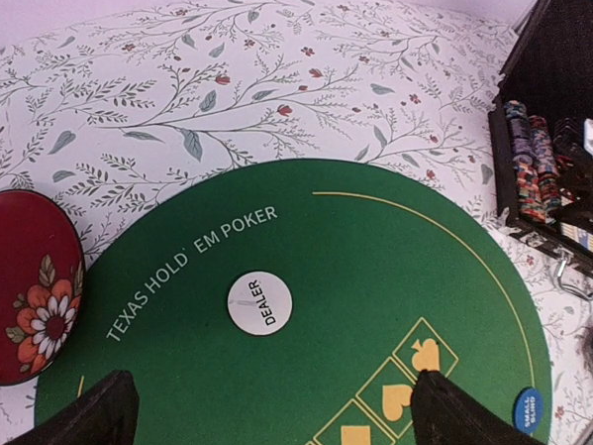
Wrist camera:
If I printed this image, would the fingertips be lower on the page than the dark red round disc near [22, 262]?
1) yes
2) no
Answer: 1) yes
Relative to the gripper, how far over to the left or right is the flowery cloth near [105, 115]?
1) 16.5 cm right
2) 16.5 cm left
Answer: 2) 16.5 cm left
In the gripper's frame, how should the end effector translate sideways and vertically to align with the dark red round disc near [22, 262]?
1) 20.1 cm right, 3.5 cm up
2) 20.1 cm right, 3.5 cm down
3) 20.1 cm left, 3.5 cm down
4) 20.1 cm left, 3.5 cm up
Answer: 3) 20.1 cm left, 3.5 cm down
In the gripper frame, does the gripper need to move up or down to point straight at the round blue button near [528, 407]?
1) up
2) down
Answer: 2) down
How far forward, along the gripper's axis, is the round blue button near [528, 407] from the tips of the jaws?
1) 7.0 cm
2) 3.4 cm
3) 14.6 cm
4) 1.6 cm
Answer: 1) 7.0 cm
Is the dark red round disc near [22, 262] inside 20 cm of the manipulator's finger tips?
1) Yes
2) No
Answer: 2) No
